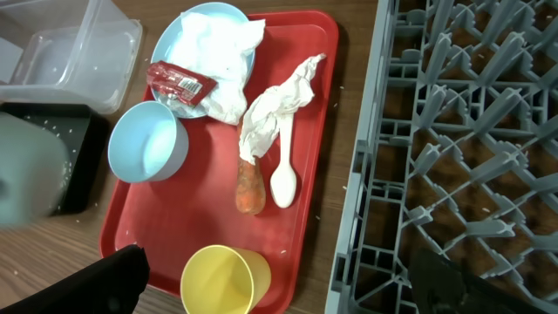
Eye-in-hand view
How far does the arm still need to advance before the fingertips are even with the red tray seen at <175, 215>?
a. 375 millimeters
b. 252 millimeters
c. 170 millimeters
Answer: b. 252 millimeters
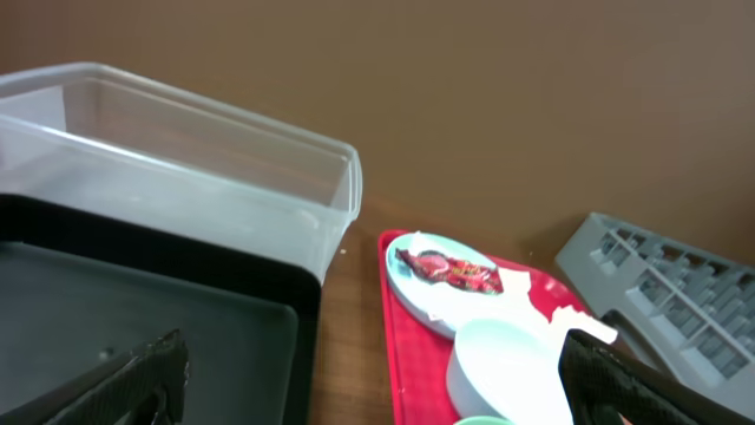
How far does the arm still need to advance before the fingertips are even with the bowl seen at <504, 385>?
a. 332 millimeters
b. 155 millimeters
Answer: b. 155 millimeters
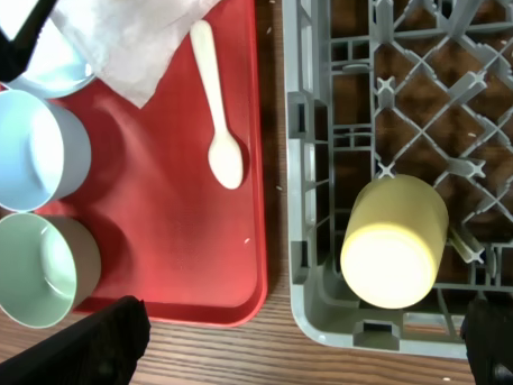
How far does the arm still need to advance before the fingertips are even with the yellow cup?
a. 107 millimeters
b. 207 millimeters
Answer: a. 107 millimeters
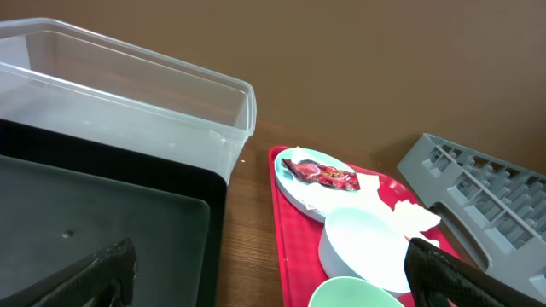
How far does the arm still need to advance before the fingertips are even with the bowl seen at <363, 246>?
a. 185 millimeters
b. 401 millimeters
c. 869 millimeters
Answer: a. 185 millimeters
